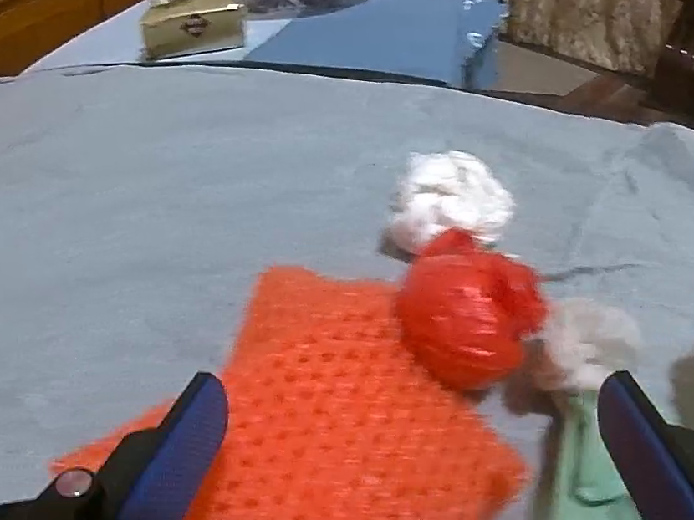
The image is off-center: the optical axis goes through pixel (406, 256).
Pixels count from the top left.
In the camera's frame, with x right, y down, z forward, what is the (x, y, z) position of the pale greyish rag in inches? 2.5, 1.4, 7.2
